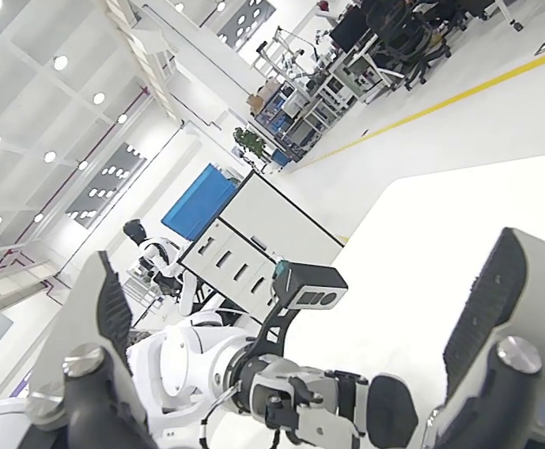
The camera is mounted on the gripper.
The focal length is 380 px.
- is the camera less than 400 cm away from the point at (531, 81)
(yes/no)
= Yes
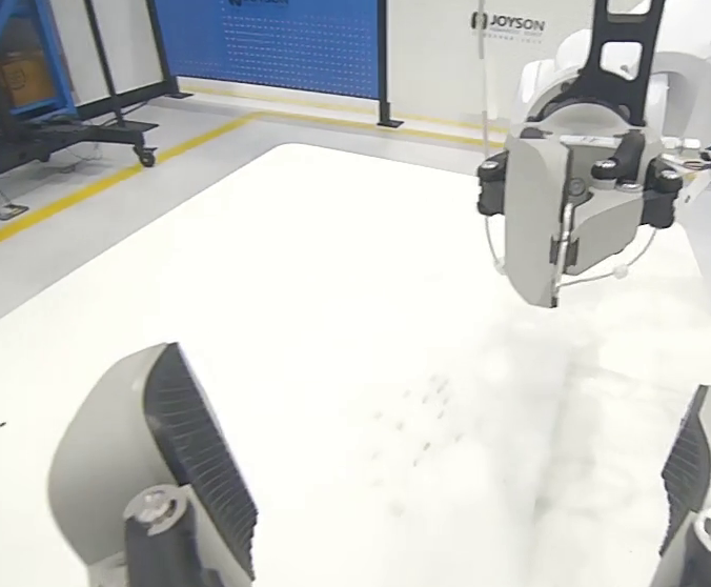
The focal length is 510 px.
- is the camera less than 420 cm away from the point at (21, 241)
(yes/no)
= Yes
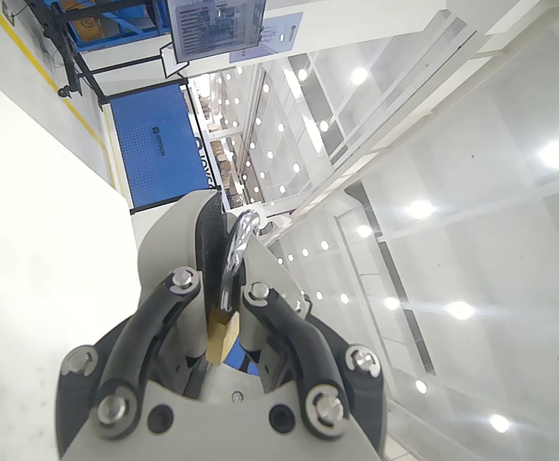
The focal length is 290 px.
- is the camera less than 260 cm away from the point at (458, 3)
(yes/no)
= No
